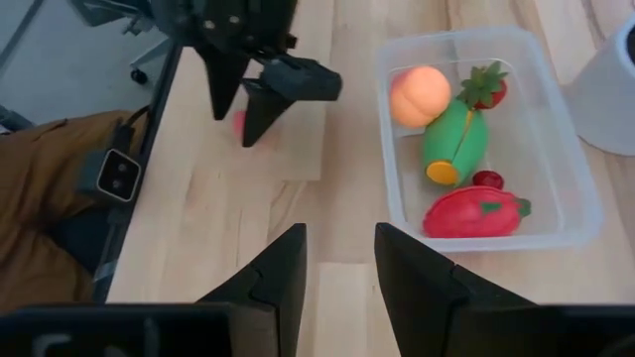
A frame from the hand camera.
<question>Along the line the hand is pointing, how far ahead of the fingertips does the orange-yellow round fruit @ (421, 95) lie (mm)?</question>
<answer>Estimated 164 mm.</answer>
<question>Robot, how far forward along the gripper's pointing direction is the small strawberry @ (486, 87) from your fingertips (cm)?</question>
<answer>About 17.8 cm along the axis.</answer>
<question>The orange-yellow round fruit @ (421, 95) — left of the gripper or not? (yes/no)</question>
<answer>no</answer>
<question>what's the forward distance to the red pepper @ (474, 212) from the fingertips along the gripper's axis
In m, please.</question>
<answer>The red pepper @ (474, 212): 0.113 m.</answer>
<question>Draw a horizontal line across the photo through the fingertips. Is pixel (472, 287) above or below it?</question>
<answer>In the photo, pixel (472, 287) is below the fingertips.</answer>
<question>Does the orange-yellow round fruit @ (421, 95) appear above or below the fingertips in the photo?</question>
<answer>In the photo, the orange-yellow round fruit @ (421, 95) is above the fingertips.</answer>
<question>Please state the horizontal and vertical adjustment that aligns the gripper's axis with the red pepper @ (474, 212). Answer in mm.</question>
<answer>It's 103 mm right and 47 mm down.</answer>
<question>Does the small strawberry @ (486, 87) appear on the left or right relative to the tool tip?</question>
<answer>My answer: right.</answer>
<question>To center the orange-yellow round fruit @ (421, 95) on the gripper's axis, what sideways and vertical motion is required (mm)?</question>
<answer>Go 71 mm right and 30 mm up.</answer>
